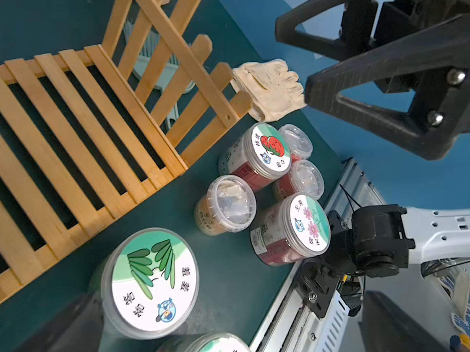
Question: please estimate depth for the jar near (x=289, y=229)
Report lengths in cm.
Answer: 36.0 centimeters

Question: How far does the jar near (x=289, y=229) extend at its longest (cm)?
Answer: 11.5 centimeters

